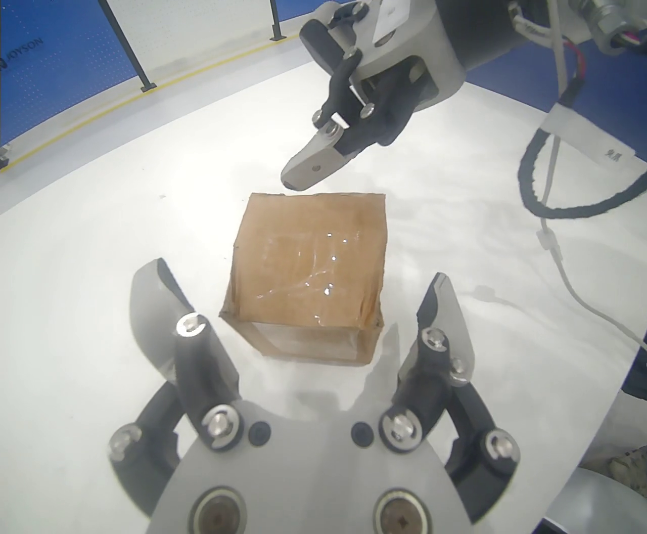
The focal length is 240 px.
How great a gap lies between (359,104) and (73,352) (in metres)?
0.288

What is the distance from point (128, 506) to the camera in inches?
5.30

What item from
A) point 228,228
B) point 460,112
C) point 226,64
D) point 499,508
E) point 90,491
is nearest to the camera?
point 499,508

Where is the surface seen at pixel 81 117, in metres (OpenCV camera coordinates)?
(-2.177, -1.394, 2.072)

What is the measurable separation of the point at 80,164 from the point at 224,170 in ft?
7.059

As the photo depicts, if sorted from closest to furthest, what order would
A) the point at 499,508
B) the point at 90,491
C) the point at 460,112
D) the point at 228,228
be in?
the point at 499,508 < the point at 90,491 < the point at 228,228 < the point at 460,112

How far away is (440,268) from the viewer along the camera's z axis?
0.201 metres

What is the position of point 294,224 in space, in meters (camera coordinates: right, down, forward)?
(-0.009, -0.020, 0.115)

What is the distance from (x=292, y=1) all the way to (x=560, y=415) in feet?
12.268

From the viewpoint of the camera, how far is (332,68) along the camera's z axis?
20.0 cm

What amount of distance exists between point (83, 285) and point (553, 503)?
0.400 m

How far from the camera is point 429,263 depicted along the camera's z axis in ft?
0.672

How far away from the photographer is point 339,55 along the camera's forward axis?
18.3 cm

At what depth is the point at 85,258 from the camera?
0.249 metres

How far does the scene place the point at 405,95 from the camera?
0.117 m

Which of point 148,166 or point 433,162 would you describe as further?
point 148,166

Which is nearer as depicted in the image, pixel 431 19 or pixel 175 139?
pixel 431 19

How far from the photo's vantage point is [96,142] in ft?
5.833

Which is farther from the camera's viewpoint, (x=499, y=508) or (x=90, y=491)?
(x=90, y=491)

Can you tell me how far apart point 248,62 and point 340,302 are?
3086 mm

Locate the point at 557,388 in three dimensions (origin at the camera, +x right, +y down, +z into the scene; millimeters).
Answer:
(160, 80, 146)

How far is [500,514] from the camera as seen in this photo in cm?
11.8

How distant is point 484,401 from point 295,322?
14.2 cm
